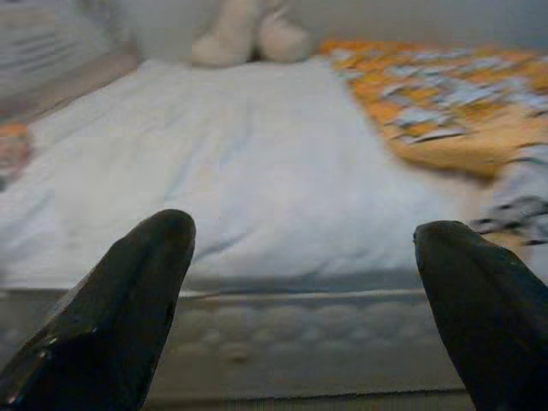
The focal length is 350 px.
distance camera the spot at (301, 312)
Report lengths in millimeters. 477 mm.
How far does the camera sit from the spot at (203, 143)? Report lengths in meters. 0.659 m.
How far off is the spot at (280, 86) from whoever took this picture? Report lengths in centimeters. 100.9 cm.
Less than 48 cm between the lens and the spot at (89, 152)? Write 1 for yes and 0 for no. 0
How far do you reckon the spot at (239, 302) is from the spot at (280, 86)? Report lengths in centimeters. 72.6 cm.
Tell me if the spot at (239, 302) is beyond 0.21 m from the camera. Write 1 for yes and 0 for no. 1
